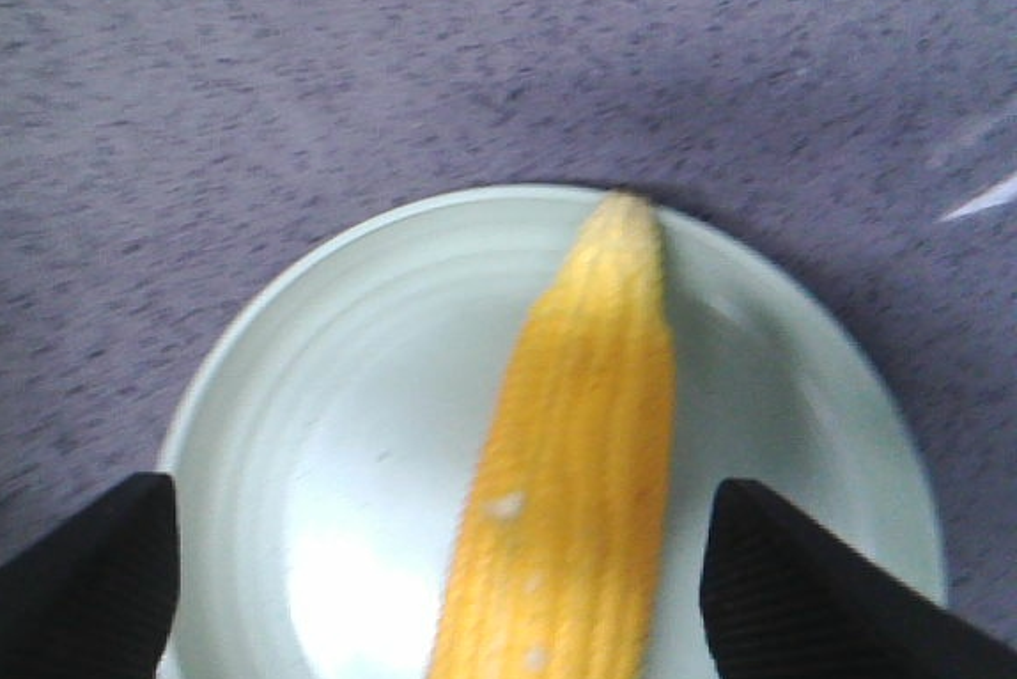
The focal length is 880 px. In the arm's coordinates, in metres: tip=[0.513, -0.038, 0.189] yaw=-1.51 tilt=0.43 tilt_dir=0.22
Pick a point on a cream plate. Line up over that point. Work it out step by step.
Cream plate: at (326, 437)
Going straight down, the gripper lands at: (470, 467)
Gap right in the image ≈ -0.041 m
Gap up in the image ≈ 0.004 m
Image right, in the arm's axes = (cos(yaw), sin(yaw)) = (cos(-1.51), sin(-1.51)) = (0.061, -0.998)
Image up, in the arm's axes = (-sin(yaw), cos(yaw)) = (0.998, 0.061)
Move = gap right × image right + gap up × image up = -0.041 × (0.061, -0.998) + 0.004 × (0.998, 0.061) = (0.001, 0.041) m
Target = tip + move = (0.513, -0.038) + (0.001, 0.041) = (0.514, 0.003) m
Length of the move = √(0.001² + 0.041²) = 0.041 m
Lined up to begin with (within 0.02 m)? 0.041 ≥ 0.02, so no
